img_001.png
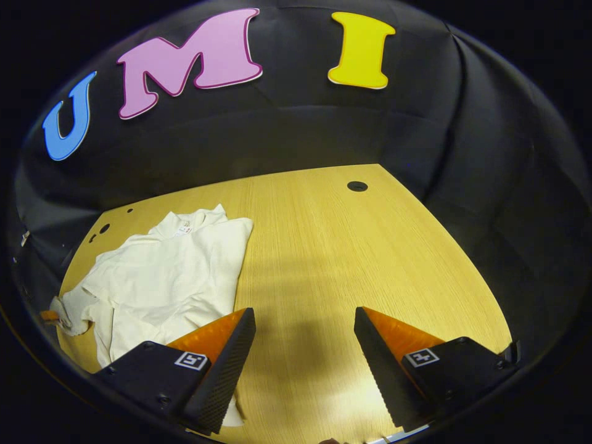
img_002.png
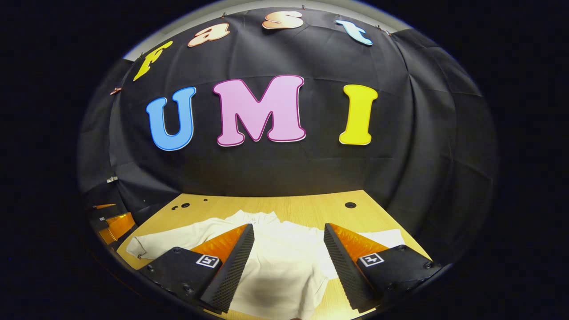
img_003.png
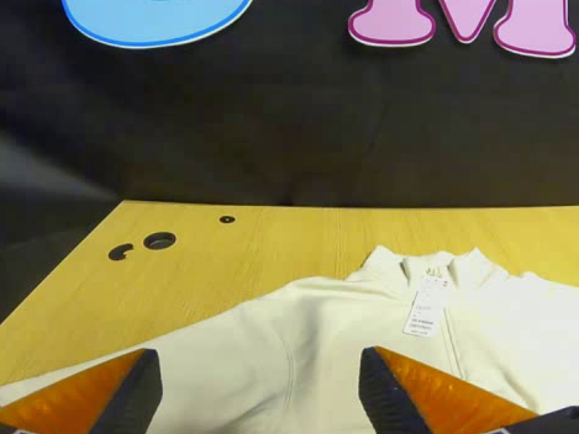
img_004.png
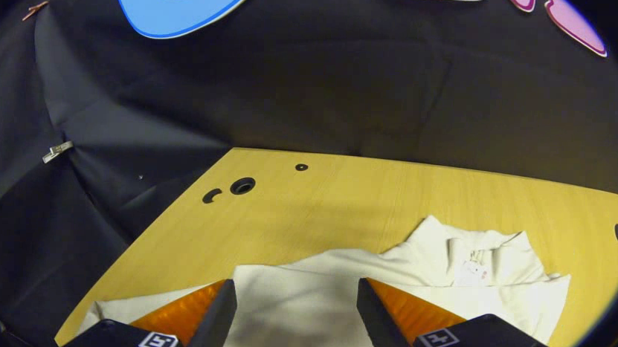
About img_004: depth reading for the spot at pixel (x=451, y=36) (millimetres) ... 191
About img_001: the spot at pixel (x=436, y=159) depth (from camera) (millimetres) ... 516
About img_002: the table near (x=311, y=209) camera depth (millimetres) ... 587
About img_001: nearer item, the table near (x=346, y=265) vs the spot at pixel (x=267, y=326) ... spot at pixel (x=267, y=326)
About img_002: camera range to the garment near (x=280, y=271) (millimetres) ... 268
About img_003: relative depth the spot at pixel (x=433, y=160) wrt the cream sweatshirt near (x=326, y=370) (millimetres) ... 223
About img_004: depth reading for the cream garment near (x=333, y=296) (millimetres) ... 231
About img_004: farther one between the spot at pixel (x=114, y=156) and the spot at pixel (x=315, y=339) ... spot at pixel (x=114, y=156)
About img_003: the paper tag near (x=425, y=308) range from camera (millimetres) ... 441
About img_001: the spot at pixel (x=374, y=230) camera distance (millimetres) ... 369
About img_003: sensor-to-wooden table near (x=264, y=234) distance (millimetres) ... 626
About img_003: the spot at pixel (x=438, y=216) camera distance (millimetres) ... 645
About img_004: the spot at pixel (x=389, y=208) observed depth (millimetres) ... 342
